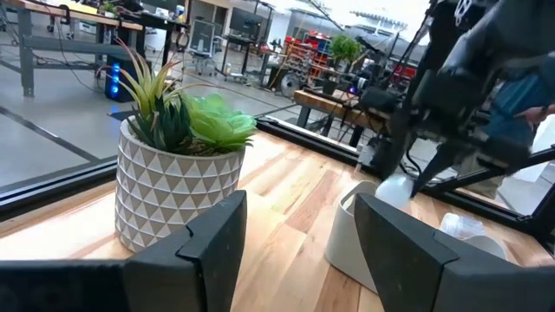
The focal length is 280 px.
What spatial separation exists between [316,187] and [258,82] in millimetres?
4127

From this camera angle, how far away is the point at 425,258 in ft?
0.21

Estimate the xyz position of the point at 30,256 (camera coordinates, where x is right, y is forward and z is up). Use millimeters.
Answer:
(-231, 258, -91)

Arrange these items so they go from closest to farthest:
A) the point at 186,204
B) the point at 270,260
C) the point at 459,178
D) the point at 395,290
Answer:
the point at 395,290 < the point at 186,204 < the point at 270,260 < the point at 459,178

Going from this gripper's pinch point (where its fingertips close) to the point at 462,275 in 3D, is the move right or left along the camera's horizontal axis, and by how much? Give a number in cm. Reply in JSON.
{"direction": "right", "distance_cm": 2.5}

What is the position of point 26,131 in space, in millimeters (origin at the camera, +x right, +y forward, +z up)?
(-1946, 2133, 210)

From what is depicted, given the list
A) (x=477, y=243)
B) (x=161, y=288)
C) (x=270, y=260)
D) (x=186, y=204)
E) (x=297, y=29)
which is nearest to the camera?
(x=161, y=288)

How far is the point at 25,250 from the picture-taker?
0.26m

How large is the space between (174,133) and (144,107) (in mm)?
38

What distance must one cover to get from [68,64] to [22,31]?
89.4 centimetres

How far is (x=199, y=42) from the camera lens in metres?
4.33

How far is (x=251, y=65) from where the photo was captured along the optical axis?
4.52m

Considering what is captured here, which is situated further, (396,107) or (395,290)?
(396,107)

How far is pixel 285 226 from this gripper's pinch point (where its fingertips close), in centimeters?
31.5

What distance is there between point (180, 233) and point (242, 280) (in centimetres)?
25.4

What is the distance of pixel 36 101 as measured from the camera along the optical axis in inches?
105.26

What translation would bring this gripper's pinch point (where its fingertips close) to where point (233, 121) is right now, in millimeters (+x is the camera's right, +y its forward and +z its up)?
(-57, 177, 57)

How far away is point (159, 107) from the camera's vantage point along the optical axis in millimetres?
260

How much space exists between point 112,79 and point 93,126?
901 millimetres

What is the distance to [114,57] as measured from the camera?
3.16 metres

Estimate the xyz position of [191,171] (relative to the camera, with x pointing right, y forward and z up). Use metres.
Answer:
(-0.081, 0.257, -0.012)

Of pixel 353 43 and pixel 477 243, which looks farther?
pixel 353 43

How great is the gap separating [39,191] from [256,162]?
0.36 m

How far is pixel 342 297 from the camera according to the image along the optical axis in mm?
317

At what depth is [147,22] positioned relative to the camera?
121.58 inches

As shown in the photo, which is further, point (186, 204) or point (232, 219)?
point (186, 204)

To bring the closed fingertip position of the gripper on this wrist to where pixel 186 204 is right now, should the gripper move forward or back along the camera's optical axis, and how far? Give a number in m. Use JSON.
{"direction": "forward", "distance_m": 0.161}
